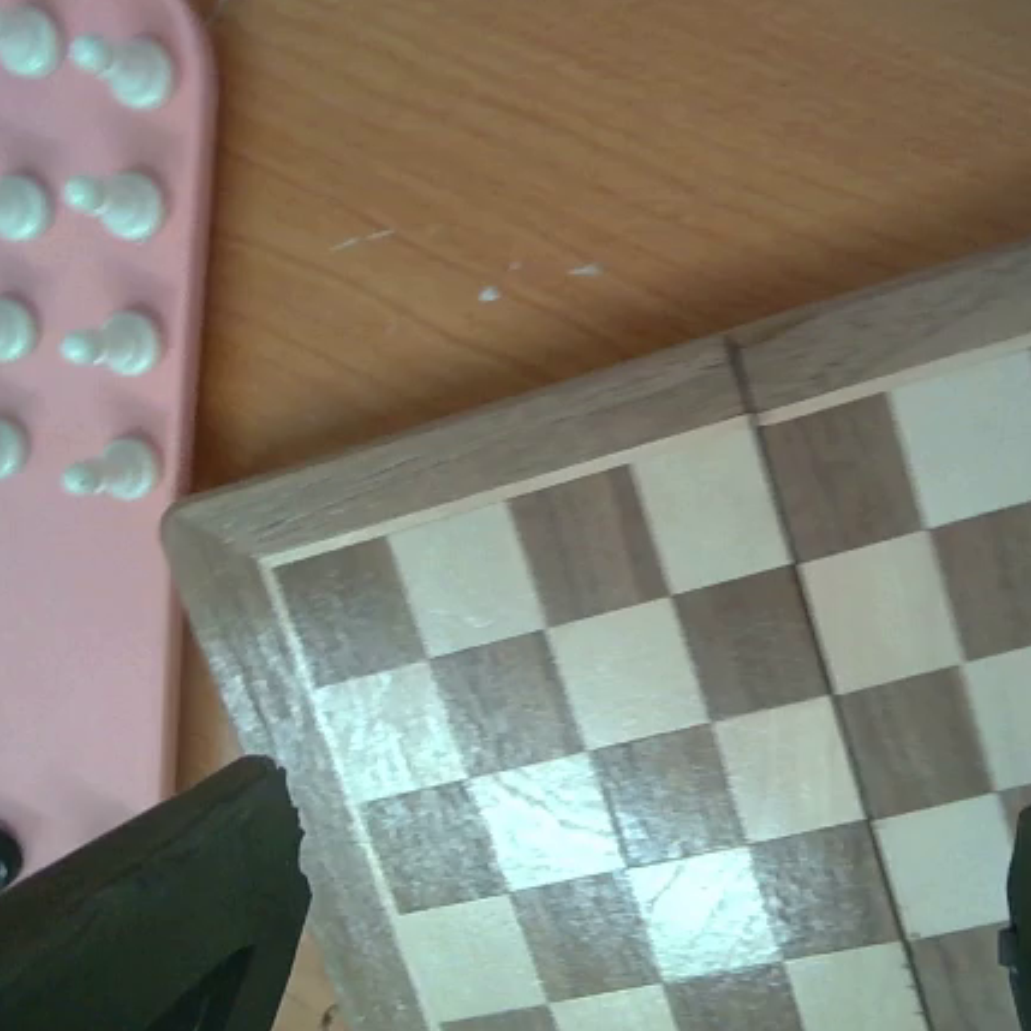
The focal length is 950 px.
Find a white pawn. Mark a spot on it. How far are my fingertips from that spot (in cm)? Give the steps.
Where the fingertips would meet: at (662, 824), depth ≈ 9.5 cm
White pawn: at (135, 66), depth ≈ 22.3 cm
Ahead = object depth - fingertip depth = 22.3 - 9.5 = 12.8 cm
Right of the fingertips ≈ -12.5 cm
Down from the fingertips ≈ -13.5 cm
Total distance = √(ahead² + right² + down²) = √(12.8² + (-12.5)² + (-13.5)²) = 22.4 cm
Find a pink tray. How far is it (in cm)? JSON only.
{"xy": [30, 606], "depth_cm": 25.6}
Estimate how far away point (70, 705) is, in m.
0.26
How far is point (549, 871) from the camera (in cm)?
22.5
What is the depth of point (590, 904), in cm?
22.5
